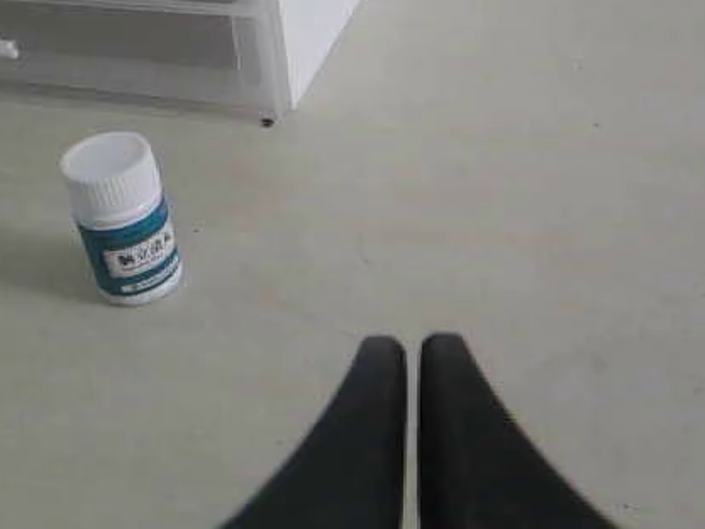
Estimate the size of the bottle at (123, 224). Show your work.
Real span ~ 7.7 cm
Edge pixels: (101, 133), (142, 303)
Span in the image = sqrt((142 - 101)**2 + (303 - 133)**2) = 175 px
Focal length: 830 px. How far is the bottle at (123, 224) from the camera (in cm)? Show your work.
Depth = focal length * real span / span in the image = 830 * 7.7 / 175 = 36.5 cm
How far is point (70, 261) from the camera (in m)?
0.40
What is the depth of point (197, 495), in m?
0.29
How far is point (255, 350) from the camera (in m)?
0.35
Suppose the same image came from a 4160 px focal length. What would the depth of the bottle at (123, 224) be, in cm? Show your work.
Depth = focal length * real span / span in the image = 4160 * 7.7 / 175 = 183.0 cm
